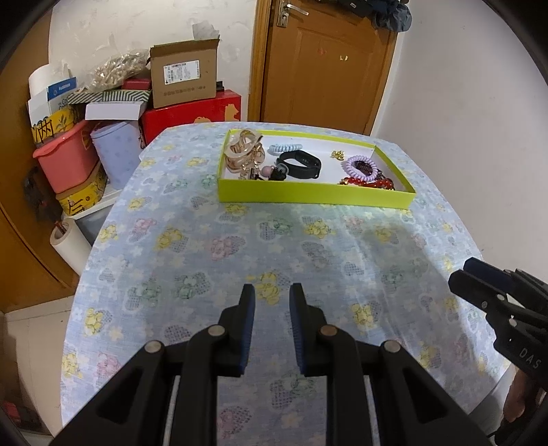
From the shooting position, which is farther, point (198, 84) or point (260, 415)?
point (198, 84)

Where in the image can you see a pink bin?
(67, 158)

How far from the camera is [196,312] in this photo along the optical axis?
0.157 m

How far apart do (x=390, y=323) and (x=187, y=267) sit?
198mm

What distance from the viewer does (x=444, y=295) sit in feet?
0.598

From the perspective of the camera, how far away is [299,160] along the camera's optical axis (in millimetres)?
313

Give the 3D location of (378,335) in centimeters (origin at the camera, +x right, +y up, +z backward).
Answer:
(9.5, -8.8, -15.4)

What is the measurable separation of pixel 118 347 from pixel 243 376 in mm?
108

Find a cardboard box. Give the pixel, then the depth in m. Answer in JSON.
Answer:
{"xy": [185, 75], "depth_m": 0.546}

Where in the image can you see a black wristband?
[300, 165]

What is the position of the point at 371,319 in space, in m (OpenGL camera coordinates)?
(0.090, -0.076, -0.164)

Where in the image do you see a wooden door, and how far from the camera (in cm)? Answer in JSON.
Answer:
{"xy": [325, 65], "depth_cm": 79.9}

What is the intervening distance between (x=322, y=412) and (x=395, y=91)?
1648mm

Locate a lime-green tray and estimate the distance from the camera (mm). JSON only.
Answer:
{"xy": [308, 196], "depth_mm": 247}

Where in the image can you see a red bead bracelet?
(376, 184)

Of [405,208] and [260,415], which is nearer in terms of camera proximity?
[260,415]

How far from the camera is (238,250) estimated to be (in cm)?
20.1

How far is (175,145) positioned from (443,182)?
134.6 cm

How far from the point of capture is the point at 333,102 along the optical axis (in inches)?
39.45

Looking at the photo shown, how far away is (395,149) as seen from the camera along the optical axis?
0.441 meters

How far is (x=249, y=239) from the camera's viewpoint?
212 millimetres

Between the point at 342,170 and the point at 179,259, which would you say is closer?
the point at 179,259

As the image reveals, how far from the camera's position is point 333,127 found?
1147 mm
